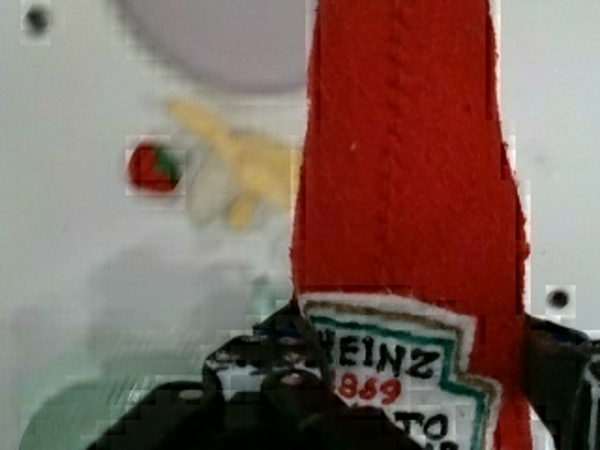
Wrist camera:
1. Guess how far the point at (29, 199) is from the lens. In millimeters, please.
It's roughly 462mm from the lens.
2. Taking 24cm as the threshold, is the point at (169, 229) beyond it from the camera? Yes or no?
yes
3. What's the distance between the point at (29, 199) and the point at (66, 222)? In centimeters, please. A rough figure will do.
About 4cm.
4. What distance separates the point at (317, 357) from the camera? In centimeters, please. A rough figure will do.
About 12cm.
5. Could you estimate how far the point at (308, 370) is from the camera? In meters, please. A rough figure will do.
Its depth is about 0.12m.
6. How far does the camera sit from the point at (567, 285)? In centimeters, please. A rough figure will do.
Looks like 46cm.
